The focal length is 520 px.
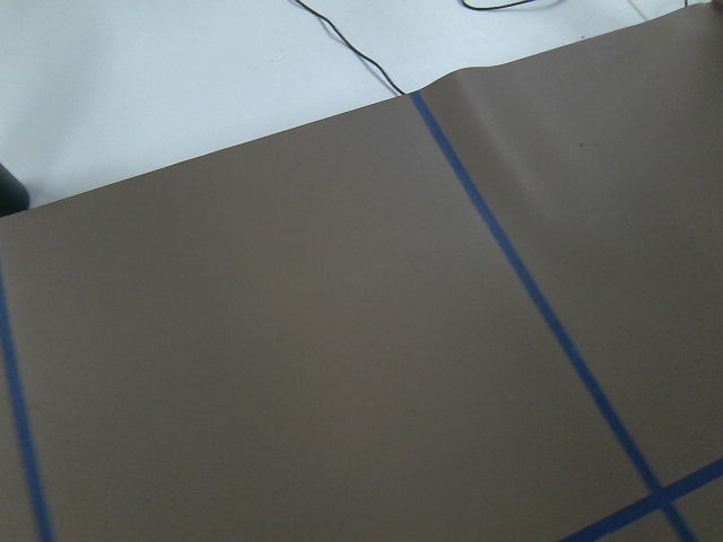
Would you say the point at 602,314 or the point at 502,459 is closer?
the point at 502,459

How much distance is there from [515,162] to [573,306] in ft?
0.472

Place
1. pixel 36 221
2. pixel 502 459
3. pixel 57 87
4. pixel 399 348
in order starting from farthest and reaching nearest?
pixel 57 87 > pixel 36 221 > pixel 399 348 > pixel 502 459

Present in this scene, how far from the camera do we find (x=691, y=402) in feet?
1.288

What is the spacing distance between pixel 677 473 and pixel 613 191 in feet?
0.779

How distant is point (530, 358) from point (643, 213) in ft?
0.577

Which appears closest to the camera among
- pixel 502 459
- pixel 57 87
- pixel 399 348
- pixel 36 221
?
pixel 502 459

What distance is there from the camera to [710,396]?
39.5 cm

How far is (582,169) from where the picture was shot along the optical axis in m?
0.478

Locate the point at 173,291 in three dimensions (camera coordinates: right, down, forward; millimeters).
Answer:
(-150, 15, 418)

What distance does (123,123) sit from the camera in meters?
0.596

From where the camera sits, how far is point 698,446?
0.379 meters

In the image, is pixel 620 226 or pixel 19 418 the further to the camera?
pixel 620 226

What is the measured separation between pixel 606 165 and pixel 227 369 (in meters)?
0.378

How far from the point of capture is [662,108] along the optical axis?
511 millimetres

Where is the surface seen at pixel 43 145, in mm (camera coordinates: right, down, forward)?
(-353, -143, 580)

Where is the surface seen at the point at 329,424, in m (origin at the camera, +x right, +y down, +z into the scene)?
(-0.023, 0.109, 0.380)

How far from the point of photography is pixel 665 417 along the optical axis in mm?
388

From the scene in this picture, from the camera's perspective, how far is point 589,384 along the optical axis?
0.397 m

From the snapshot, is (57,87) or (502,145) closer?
(502,145)

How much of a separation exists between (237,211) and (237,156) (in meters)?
0.058

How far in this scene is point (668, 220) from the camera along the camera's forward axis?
1.504ft

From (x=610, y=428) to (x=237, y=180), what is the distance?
36.0 centimetres
